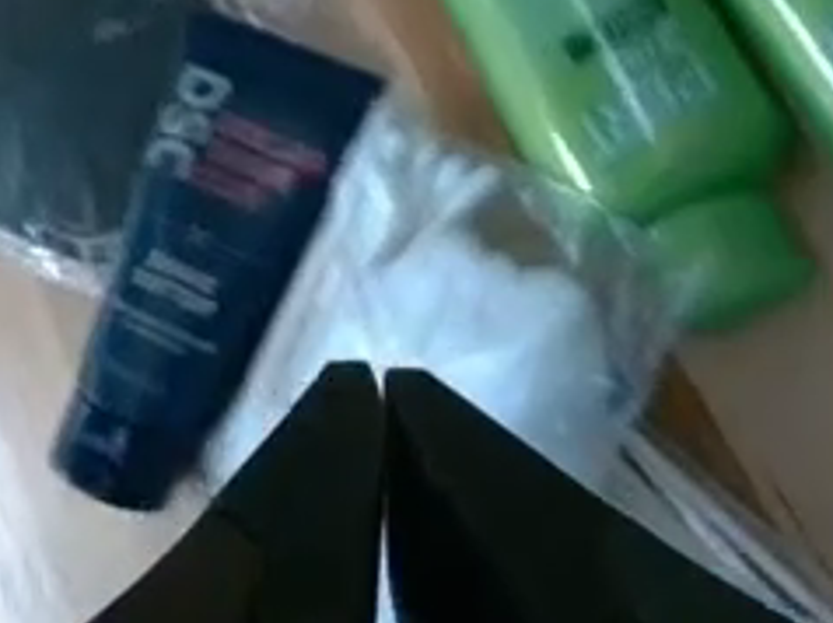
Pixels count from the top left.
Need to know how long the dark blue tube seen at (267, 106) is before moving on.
10.2 cm
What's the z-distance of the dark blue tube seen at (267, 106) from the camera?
23.5 cm
